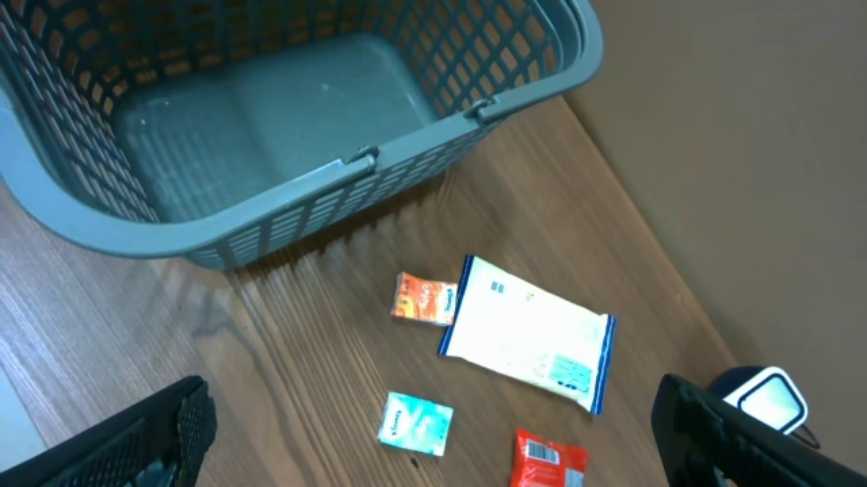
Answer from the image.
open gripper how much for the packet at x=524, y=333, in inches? 4.7 in.
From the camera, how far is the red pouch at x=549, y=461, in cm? 52.0 cm.
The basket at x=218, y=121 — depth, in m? 0.508 m.
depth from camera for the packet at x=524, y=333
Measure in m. 0.566 m.
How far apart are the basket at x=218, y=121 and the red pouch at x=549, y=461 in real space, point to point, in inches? 22.0 in.
